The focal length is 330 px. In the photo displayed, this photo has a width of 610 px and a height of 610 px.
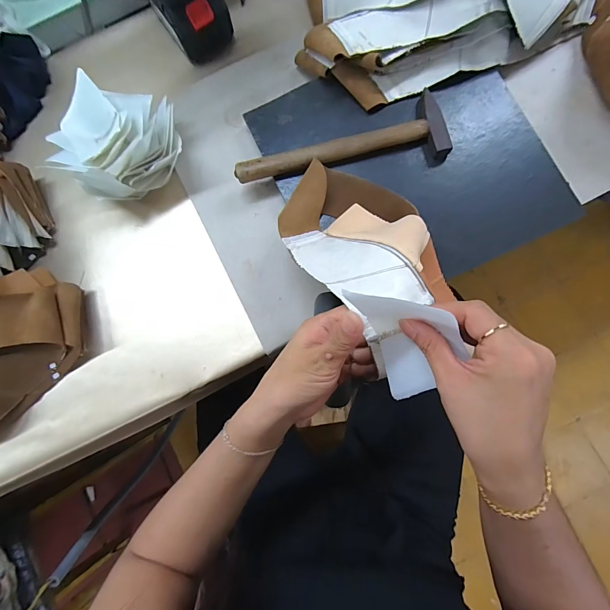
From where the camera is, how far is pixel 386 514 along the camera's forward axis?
419 mm

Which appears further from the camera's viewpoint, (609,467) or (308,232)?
(609,467)

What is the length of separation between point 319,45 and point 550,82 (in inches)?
11.86

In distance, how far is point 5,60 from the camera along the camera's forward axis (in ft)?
1.440

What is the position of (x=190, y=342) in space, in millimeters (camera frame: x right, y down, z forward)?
(-144, 47, 416)

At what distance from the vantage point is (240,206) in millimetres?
432

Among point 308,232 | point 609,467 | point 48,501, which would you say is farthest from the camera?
point 609,467

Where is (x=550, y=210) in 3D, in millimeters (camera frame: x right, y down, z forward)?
(284, -109, 385)

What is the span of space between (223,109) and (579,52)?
0.464 metres

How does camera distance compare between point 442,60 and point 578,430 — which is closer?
point 442,60

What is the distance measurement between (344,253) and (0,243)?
0.411 metres

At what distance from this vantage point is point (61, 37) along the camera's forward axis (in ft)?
1.557

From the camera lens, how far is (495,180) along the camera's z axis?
395 mm

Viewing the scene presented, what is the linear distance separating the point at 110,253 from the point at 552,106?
597 millimetres

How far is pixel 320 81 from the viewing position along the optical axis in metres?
0.423

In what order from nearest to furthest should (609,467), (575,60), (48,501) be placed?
1. (575,60)
2. (48,501)
3. (609,467)

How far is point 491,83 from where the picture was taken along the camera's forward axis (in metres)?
0.408

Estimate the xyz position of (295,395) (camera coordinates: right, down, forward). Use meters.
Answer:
(-0.007, 0.068, 0.249)

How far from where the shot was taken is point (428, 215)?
1.283 feet

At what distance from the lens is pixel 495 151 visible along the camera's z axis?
40.0 centimetres

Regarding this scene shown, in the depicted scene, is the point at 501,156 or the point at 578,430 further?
the point at 578,430

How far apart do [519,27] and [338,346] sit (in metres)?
0.436

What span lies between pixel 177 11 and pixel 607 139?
0.552m
